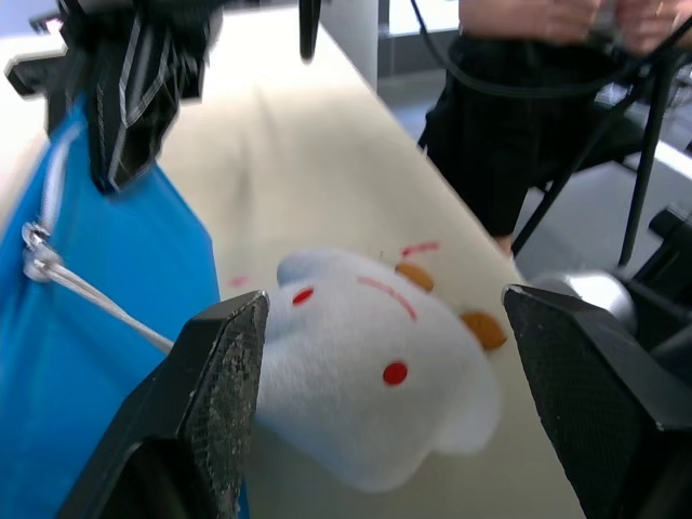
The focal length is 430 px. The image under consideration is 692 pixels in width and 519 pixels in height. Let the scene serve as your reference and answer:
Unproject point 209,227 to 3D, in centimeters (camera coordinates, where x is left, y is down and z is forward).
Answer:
(7.5, -1.7, 22.7)

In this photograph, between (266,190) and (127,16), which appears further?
(266,190)

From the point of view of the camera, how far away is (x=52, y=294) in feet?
0.295

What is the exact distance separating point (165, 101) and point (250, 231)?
0.081 meters

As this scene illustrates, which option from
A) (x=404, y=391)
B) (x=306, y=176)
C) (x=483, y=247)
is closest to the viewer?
(x=404, y=391)

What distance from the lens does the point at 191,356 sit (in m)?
0.067

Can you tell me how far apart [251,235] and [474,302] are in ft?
0.379

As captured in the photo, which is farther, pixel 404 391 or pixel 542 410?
pixel 404 391

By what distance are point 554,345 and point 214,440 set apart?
63 mm

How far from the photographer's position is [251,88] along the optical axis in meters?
0.356

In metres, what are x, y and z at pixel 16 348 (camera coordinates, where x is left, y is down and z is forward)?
(0.063, 0.017, 0.079)

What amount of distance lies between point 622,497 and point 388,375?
62mm

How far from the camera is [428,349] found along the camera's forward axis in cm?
12.3

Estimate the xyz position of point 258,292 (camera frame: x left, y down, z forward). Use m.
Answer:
(0.021, 0.008, 0.099)

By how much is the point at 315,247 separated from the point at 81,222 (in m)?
0.114

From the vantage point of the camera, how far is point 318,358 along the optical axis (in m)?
0.116

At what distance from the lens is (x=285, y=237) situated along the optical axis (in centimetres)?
21.7

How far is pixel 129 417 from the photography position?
0.059 meters

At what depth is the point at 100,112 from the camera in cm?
13.2

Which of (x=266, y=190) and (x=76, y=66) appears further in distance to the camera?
(x=266, y=190)

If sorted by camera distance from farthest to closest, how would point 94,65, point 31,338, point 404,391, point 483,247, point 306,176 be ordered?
point 306,176 → point 483,247 → point 94,65 → point 404,391 → point 31,338

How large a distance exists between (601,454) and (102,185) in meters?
0.136

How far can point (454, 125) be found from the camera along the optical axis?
2.754 feet
